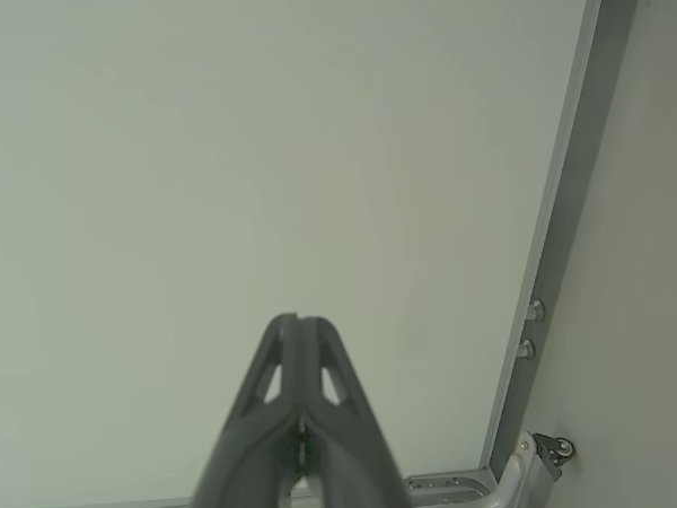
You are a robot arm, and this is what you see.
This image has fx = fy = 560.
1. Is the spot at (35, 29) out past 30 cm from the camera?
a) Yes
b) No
a
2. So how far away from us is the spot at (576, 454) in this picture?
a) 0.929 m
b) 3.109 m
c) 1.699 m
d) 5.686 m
a
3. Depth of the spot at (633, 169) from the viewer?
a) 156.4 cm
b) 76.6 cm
b
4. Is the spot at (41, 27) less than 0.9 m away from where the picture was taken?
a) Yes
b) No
a
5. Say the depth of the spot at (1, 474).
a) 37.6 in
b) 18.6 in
a
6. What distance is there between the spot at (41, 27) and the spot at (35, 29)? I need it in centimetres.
0.7 cm.
